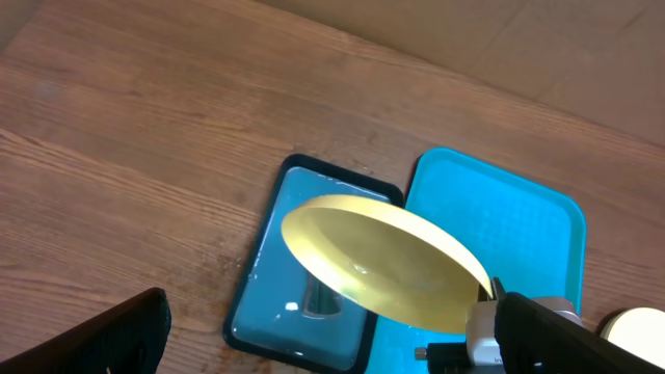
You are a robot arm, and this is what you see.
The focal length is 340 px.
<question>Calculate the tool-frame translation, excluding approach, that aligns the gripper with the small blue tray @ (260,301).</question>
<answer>0.099 m left / 0.266 m down.</answer>
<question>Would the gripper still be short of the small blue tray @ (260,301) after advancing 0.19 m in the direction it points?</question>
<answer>Yes.</answer>
